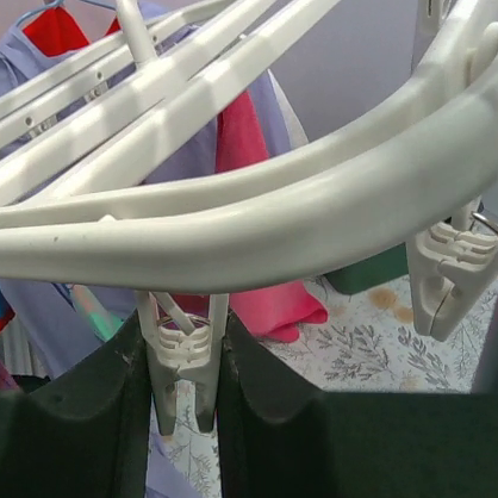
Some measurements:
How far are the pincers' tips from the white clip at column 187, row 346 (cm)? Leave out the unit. 4
